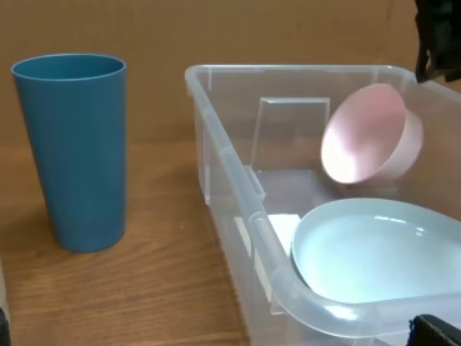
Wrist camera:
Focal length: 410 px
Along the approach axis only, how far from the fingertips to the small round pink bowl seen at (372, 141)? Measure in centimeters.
About 36.1cm, forward only.
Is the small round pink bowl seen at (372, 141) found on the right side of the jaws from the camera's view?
Yes
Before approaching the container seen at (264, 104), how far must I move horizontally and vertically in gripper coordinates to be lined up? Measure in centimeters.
To line the gripper up with the container seen at (264, 104) in its own frame, it should move 6.3cm to the right and 5.6cm down.
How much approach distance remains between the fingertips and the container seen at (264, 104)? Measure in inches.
About 16.2in, forward only.
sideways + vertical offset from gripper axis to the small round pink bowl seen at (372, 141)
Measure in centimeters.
It's 18.2cm to the right and 8.5cm down in the gripper's frame.
